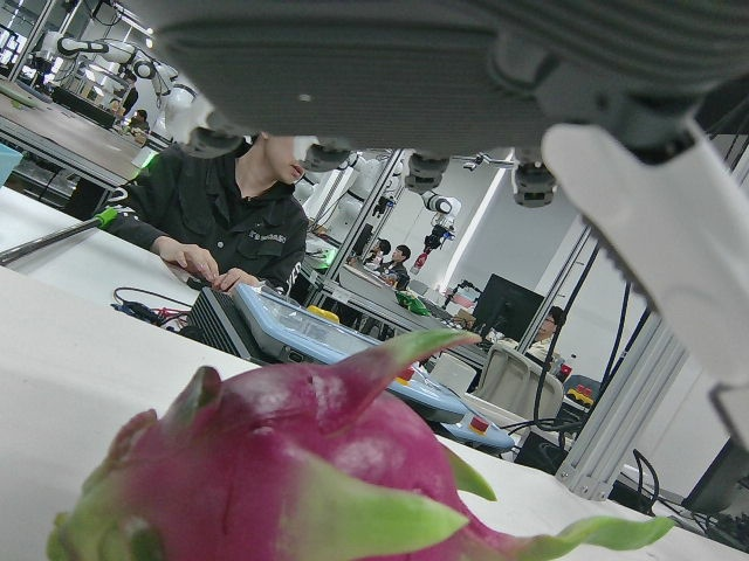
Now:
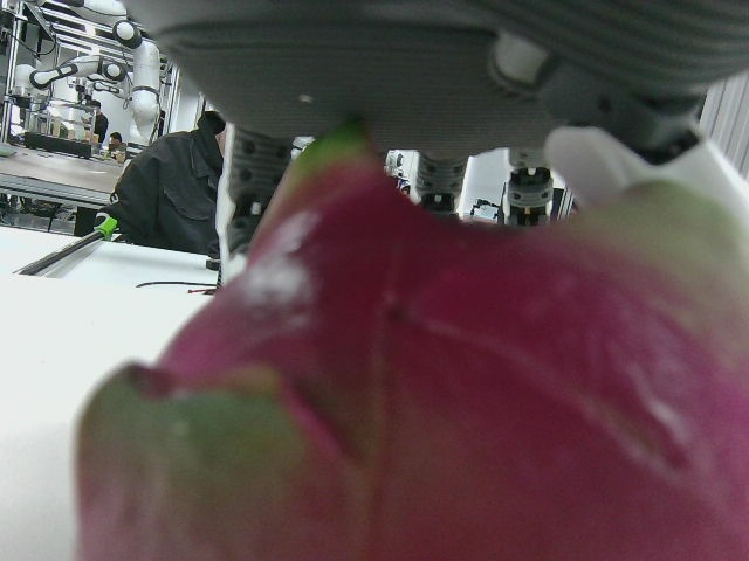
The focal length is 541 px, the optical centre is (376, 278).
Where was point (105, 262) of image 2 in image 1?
[95, 253]
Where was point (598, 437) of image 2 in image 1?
out of view
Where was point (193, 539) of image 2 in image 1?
out of view
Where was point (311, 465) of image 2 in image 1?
out of view
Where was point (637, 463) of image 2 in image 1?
out of view
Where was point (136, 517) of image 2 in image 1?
out of view
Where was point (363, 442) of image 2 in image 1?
out of view
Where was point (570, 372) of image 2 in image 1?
out of view
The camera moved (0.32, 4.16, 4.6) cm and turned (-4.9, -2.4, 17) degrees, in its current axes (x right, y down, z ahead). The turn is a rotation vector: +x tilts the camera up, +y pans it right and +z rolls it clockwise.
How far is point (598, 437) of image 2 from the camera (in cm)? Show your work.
Match in image 1: out of view, so can't triangulate
Depth ~ 7.4 cm
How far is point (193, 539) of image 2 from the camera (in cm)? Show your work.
Match in image 1: out of view, so can't triangulate
Depth ~ 7.3 cm
